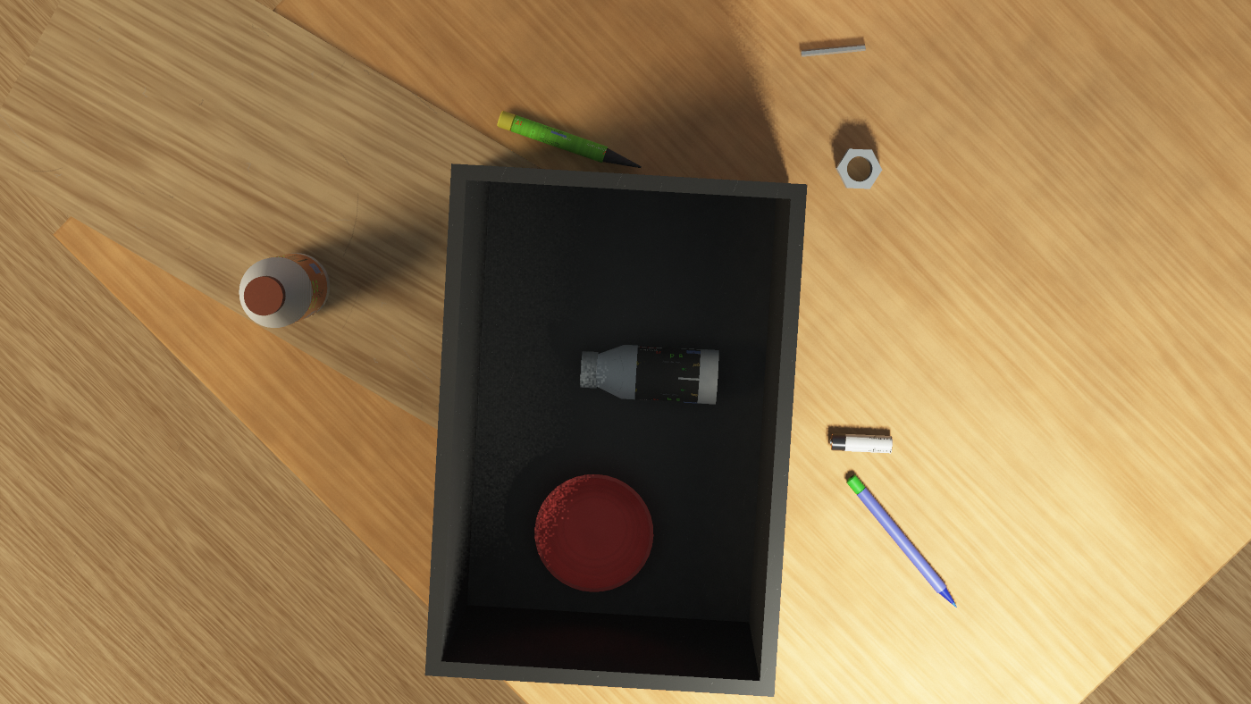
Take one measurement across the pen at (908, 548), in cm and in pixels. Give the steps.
True span ≈ 14.2 cm
Edges: (850, 477), (956, 607)
Apparent span = √((956 - 850)² + (607 - 477)²) = 168 px
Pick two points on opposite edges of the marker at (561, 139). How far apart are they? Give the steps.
True span ≈ 12.3 cm
Edges: (499, 118), (640, 167)
Apparent span = √((640 - 499)² + (167 - 118)²) = 149 px
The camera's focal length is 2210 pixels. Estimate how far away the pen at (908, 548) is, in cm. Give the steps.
Depth = focal length · true span / apparent span = 2210 · 14.2 / 168 = 186.8 cm
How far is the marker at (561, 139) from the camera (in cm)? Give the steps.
Depth = focal length · true span / apparent span = 2210 · 12.3 / 149 = 182.4 cm
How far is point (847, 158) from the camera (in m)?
1.814
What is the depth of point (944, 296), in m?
1.839
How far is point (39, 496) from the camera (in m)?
2.540
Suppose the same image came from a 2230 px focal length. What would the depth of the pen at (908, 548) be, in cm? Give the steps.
Depth = focal length · true span / apparent span = 2230 · 14.2 / 168 = 188.5 cm
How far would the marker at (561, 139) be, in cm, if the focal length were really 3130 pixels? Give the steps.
Depth = focal length · true span / apparent span = 3130 · 12.3 / 149 = 258.4 cm
